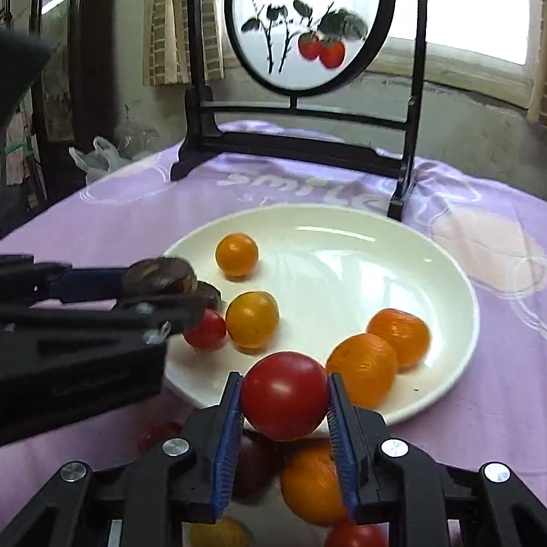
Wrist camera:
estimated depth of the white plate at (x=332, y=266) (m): 0.311
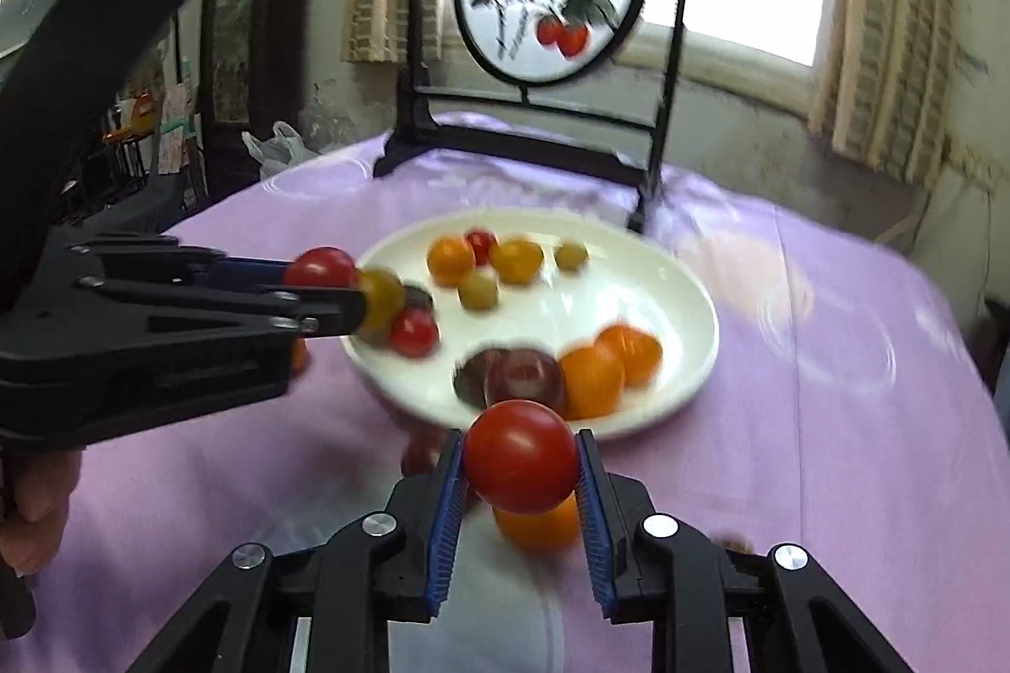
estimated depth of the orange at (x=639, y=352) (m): 0.244
